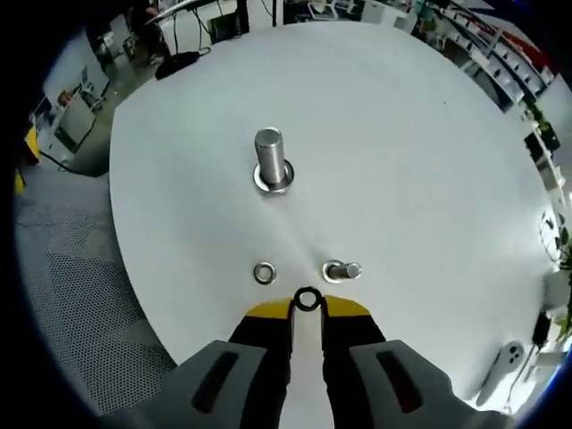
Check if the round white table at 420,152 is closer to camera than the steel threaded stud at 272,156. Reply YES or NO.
NO.
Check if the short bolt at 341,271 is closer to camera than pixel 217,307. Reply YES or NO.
YES.
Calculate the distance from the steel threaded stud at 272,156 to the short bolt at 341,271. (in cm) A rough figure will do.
About 9 cm.
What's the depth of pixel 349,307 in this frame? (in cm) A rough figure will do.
About 9 cm.
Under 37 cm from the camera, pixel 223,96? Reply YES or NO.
YES.
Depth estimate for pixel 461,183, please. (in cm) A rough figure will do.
About 20 cm.
